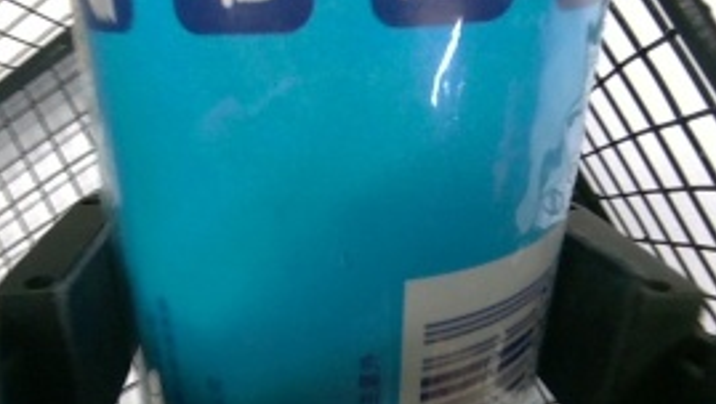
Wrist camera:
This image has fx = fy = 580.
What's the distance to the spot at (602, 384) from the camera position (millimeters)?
It's about 83 mm away.

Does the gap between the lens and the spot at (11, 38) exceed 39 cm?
no

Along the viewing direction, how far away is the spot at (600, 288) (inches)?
Maybe 3.3 in.

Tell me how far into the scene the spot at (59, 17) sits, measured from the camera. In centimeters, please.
Around 19.9 cm.

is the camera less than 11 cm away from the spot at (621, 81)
no

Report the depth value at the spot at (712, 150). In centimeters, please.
17.5 cm.

